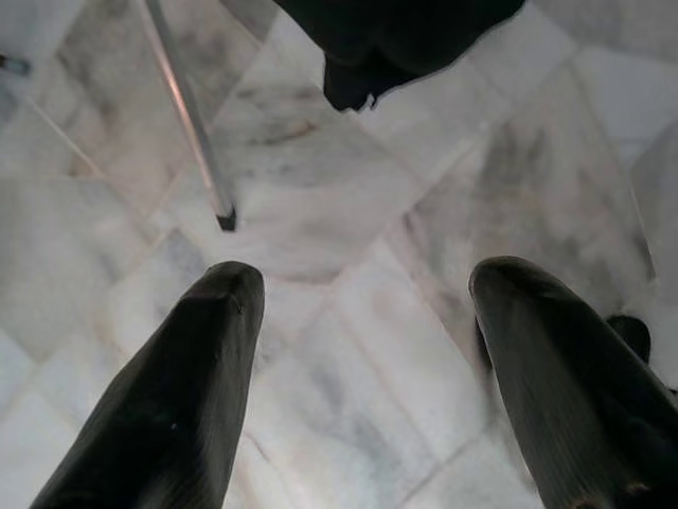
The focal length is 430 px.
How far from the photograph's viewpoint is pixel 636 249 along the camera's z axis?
24.27 inches

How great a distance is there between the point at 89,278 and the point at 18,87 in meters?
0.383

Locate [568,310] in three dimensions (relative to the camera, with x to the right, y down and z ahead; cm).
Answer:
(3.8, 1.0, 7.2)

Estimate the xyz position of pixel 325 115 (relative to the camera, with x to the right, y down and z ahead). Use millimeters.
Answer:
(-27, -215, 671)

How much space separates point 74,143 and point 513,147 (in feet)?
2.364

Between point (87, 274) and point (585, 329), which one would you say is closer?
point (585, 329)

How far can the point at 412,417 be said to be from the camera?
0.639 m

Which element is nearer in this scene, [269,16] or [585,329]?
[585,329]

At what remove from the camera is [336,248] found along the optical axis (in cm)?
66.1

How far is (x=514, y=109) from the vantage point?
0.642 meters

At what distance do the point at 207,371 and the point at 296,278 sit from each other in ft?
1.989

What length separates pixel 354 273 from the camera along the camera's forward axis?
25.87 inches

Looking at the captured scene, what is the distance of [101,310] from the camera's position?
70.5cm

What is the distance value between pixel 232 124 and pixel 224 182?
4.87 inches

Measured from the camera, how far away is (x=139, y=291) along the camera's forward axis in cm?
69.5

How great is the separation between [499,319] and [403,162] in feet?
1.936

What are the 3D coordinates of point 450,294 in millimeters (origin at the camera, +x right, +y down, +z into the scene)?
(159, 61, 640)

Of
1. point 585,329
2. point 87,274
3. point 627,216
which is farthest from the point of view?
point 87,274

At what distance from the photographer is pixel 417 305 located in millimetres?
645

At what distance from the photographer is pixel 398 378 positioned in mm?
643

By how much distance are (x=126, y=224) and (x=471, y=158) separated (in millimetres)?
558

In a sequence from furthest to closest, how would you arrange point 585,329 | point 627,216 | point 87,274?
point 87,274
point 627,216
point 585,329
